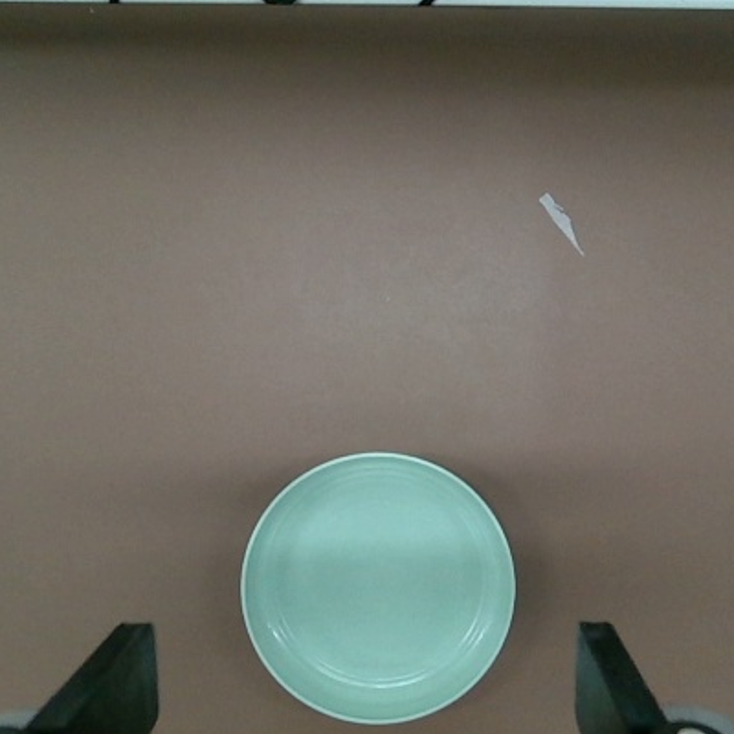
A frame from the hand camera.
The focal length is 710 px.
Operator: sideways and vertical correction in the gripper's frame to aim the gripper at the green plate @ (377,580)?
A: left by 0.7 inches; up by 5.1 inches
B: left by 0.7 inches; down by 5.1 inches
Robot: B
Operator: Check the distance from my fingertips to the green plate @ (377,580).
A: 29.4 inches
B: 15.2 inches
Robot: B
